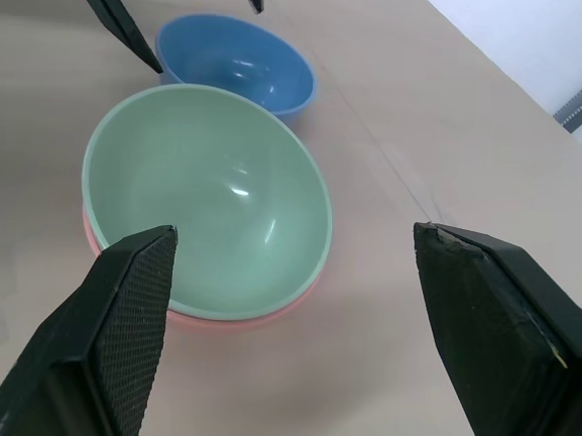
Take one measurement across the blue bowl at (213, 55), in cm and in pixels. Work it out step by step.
Physical span ≈ 12.9 cm
Endpoints: (156, 37), (315, 87)
Apparent span = √((315 - 156)² + (87 - 37)²) = 167 px
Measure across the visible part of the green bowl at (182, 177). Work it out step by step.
Physical span ≈ 12.8 cm
Endpoints: (109, 113), (308, 287)
Apparent span = √((308 - 109)² + (287 - 113)²) = 264 px
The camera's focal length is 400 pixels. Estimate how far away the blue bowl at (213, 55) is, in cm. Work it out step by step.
Depth = focal length × physical span / apparent span = 400 × 12.9 / 167 = 30.9 cm
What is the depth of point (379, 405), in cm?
22.7
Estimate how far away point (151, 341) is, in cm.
8.3
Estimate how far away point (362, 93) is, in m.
0.44
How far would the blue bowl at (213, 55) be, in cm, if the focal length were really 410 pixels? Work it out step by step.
Depth = focal length × physical span / apparent span = 410 × 12.9 / 167 = 31.7 cm
